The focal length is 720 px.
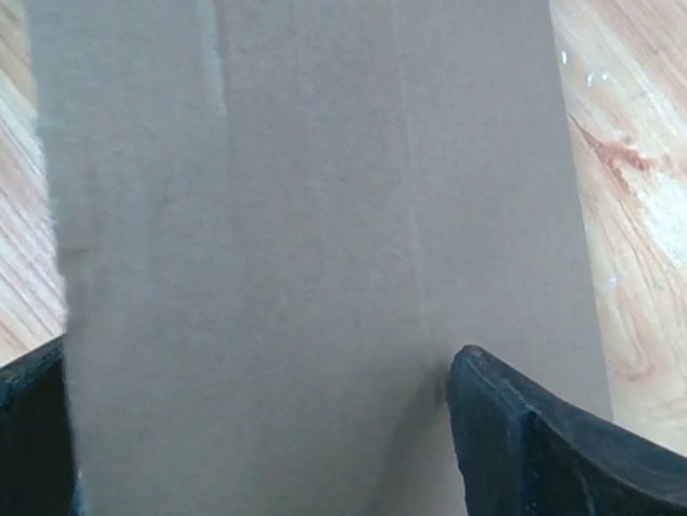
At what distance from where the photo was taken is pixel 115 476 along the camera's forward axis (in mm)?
111

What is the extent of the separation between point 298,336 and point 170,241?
31 mm

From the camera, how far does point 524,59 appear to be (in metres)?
0.209

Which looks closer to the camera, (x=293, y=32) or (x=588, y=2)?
(x=293, y=32)

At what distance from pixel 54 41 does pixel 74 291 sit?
3.9cm

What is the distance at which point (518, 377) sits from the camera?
0.119 meters

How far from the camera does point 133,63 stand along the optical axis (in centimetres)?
11.9

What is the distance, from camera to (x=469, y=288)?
6.90 inches

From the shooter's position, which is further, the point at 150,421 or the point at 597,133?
the point at 597,133

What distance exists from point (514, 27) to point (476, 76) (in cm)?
3.0

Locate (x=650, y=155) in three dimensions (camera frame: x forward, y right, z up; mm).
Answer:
(236, 98, 33)

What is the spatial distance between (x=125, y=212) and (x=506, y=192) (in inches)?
4.32

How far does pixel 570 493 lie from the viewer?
0.083 meters

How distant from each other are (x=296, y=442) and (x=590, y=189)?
0.479 feet

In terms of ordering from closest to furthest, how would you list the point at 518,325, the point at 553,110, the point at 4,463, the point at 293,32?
the point at 4,463 → the point at 293,32 → the point at 518,325 → the point at 553,110

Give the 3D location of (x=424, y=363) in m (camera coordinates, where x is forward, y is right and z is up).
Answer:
(0.160, 0.018, -0.023)

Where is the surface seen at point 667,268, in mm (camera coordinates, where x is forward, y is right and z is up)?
(236, 103, -3)

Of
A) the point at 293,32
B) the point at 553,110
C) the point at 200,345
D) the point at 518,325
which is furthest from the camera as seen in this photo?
the point at 553,110

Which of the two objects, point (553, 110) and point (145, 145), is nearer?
point (145, 145)

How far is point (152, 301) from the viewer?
118mm

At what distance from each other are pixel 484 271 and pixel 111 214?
0.099 metres

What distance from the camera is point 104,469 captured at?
110 mm

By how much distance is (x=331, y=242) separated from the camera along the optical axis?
0.145 metres
